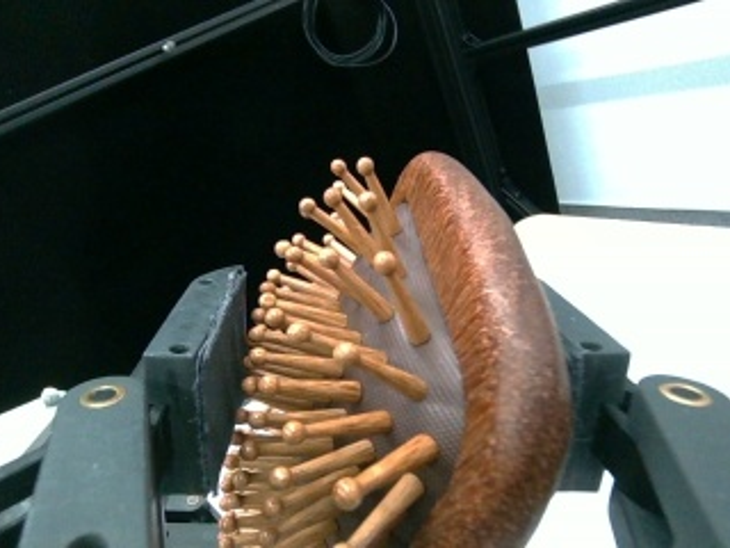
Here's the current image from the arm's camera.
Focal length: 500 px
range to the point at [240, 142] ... 4.1 feet.
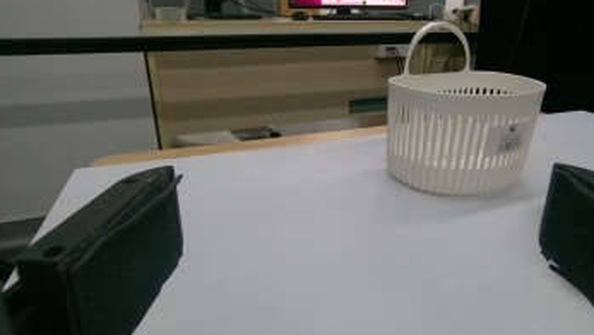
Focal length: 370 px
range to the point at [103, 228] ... 0.2 feet.
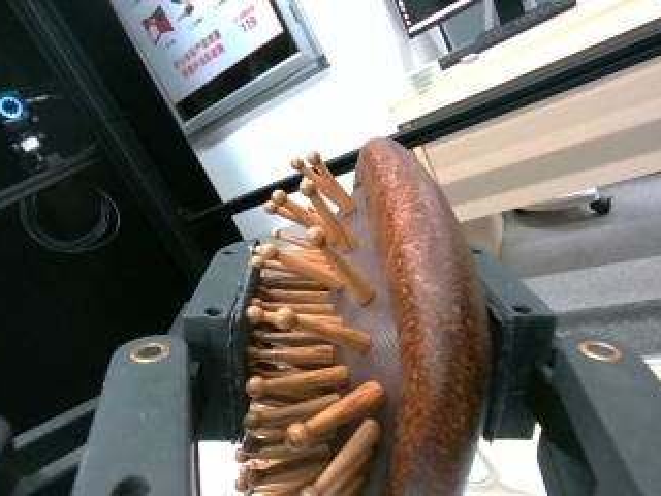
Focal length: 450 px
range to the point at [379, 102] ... 4.1 feet.
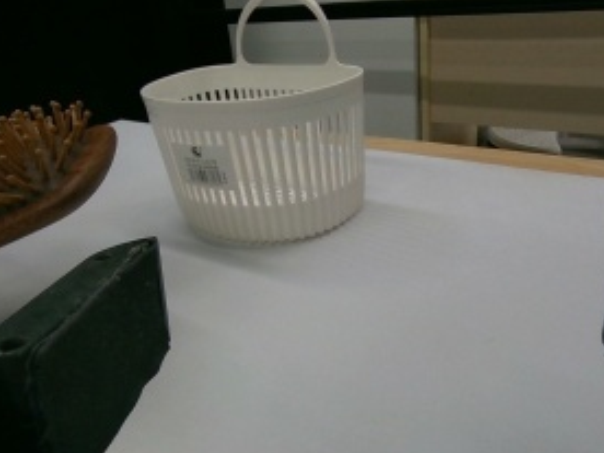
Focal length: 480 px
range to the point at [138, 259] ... 0.3 feet.
